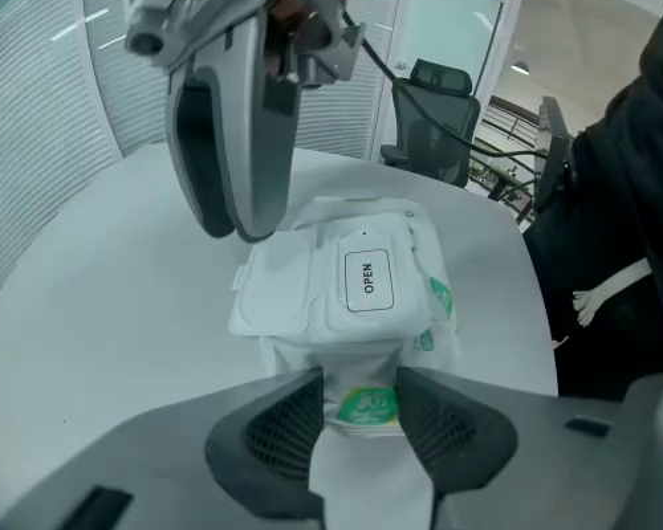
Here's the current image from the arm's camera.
**Question:** Camera-wise, the pack @ (334,313) or the point at (468,245), which is closer?
A: the pack @ (334,313)
B: the point at (468,245)
**Answer:** A

**Question:** is the point at (365,361) nearer to camera compared to the point at (471,319)
A: Yes
B: No
**Answer:** A

**Question:** How much further away from here is the point at (310,175) than the point at (375,270)?
A: 8.3 cm
B: 4.5 cm
C: 28.3 cm
D: 15.3 cm
**Answer:** D

**Question:** If you measured straight from the point at (310,175) to the pack @ (334,313) with a ruler, what would you get?
A: 23.1 cm
B: 13.1 cm
**Answer:** A

